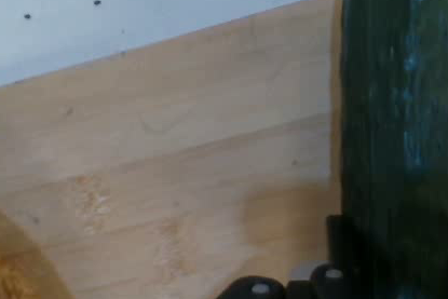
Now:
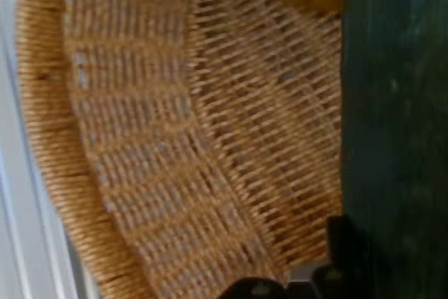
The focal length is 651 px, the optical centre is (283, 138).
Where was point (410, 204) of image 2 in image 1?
moved
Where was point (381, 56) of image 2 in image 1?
moved
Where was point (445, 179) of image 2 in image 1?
moved
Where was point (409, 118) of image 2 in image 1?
moved
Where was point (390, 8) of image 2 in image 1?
moved
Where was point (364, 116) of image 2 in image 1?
moved
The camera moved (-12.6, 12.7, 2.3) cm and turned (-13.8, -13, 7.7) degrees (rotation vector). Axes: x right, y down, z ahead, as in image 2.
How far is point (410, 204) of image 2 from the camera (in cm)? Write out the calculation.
Same point in image 1: it moved, so can't triangulate
Estimated depth ≈ 16.2 cm
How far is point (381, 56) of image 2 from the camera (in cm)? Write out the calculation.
Same point in image 1: it moved, so can't triangulate
Estimated depth ≈ 16.0 cm
